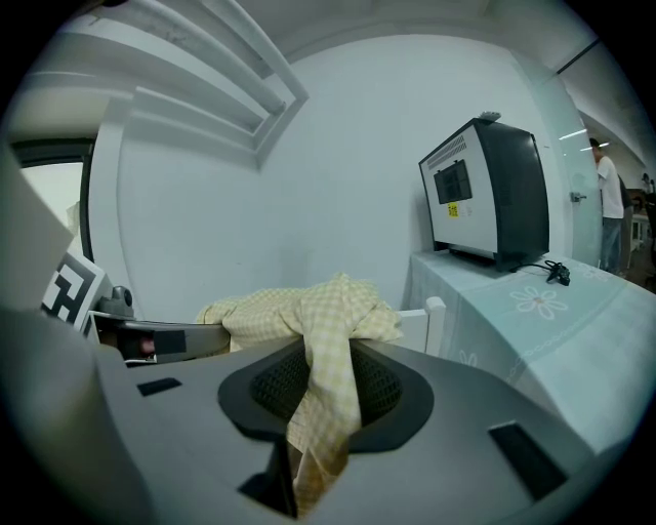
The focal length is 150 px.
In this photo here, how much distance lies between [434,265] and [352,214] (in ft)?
1.835

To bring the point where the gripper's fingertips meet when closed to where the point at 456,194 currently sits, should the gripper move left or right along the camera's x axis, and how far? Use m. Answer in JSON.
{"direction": "right", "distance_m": 0.495}

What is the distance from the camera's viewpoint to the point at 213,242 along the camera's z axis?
683 mm

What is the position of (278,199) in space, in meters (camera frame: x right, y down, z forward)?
(-0.361, -0.463, 1.073)

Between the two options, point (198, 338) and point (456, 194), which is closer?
point (198, 338)

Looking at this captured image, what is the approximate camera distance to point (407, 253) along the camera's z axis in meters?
0.897

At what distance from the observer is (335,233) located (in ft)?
3.303

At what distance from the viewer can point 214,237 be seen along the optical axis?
2.272 ft

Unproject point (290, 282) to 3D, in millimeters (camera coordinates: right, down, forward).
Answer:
(-289, 164, 1200)

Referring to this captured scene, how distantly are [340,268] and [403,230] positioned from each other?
47.3cm

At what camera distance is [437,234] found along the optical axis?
2.188ft

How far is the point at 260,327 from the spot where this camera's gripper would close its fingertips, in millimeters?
48

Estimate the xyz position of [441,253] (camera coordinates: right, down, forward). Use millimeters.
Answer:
(617, -44, 726)

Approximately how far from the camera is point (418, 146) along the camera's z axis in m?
0.717

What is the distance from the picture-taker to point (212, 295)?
2.084 ft

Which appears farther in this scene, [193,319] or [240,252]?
[240,252]

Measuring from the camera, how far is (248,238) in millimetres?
915

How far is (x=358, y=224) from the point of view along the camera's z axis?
3.112 feet

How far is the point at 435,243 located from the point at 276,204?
1.069 meters

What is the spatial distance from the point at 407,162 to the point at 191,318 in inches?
53.94

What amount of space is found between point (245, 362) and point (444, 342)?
2.115 feet

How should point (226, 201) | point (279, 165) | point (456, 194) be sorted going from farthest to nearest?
point (279, 165)
point (226, 201)
point (456, 194)

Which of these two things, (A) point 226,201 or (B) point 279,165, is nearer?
(A) point 226,201

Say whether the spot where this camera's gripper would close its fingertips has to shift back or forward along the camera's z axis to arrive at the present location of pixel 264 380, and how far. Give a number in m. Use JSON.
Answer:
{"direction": "back", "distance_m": 0.046}

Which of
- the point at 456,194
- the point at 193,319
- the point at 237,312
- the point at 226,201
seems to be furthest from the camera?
the point at 226,201

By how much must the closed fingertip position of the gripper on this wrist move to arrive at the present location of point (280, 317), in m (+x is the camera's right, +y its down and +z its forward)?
(-0.030, -0.009, 0.008)

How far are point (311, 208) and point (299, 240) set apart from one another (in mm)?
239
